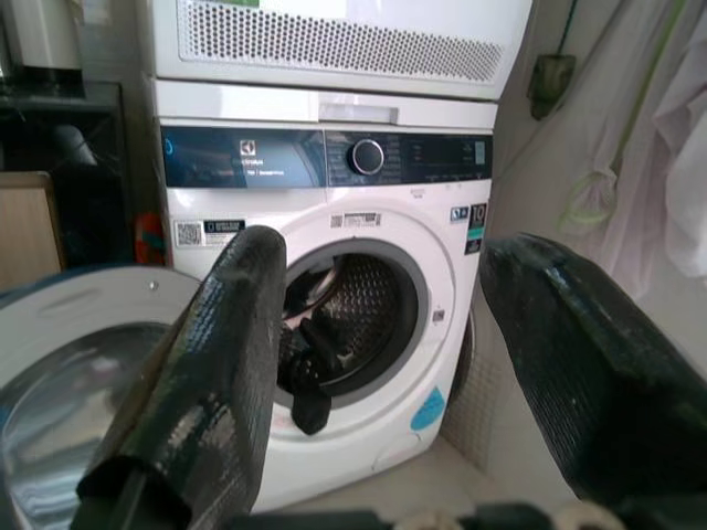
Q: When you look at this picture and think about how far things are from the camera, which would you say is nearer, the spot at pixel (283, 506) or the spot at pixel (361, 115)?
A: spot at pixel (361, 115)
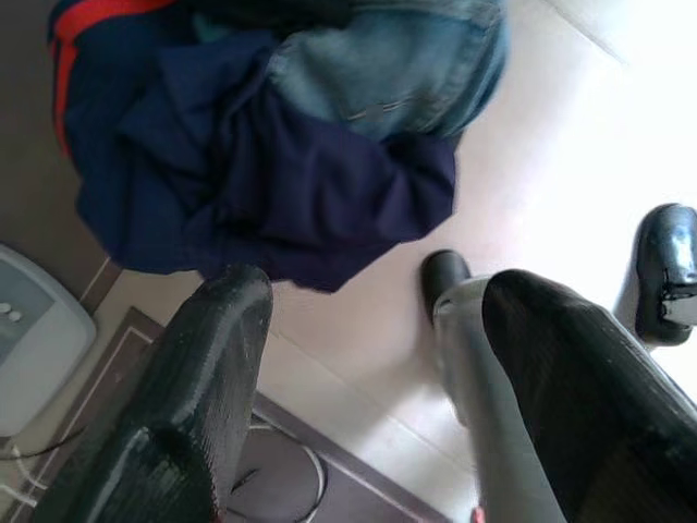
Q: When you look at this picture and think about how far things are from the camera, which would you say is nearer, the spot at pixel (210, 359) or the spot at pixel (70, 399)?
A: spot at pixel (210, 359)
